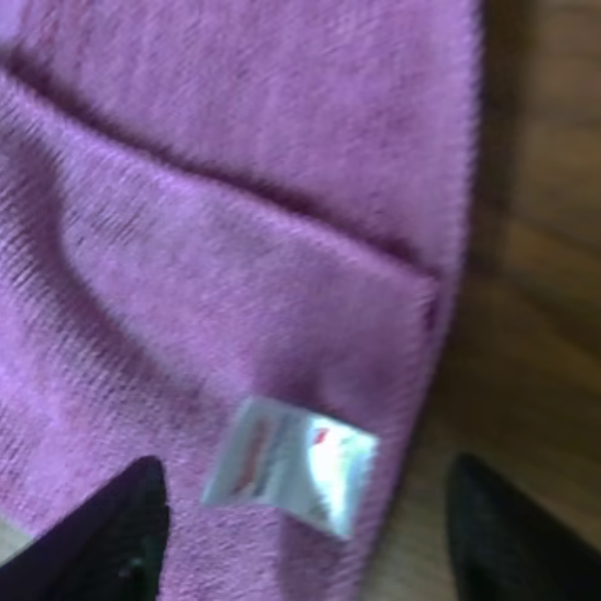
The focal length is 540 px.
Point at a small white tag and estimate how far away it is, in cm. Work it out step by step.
Position in the image: (296, 456)
Opposite edges: (223, 447), (364, 490)
Size in the image = sqrt((364 - 223)^2 + (490 - 447)^2) = 147 px
Real size ≈ 3.1 cm
Distance = focal length * real size / size in the image = 540 * 3.1 / 147 = 11.4 cm
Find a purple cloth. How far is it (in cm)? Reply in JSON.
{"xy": [117, 197], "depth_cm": 13.1}
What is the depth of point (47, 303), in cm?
12.2
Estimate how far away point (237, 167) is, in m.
0.127
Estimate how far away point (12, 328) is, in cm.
12.3
